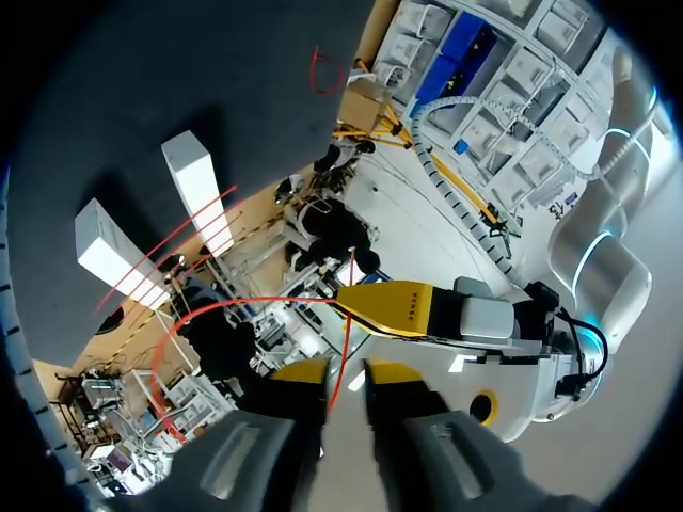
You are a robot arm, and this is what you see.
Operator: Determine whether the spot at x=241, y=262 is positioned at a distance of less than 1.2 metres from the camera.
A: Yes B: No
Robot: B
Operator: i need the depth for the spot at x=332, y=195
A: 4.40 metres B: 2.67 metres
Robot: B
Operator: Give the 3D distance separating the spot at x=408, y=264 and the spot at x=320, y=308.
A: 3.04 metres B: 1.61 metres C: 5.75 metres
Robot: A
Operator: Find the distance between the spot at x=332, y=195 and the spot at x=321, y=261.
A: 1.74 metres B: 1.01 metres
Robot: B
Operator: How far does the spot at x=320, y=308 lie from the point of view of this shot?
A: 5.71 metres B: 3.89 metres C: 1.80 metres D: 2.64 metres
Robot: A
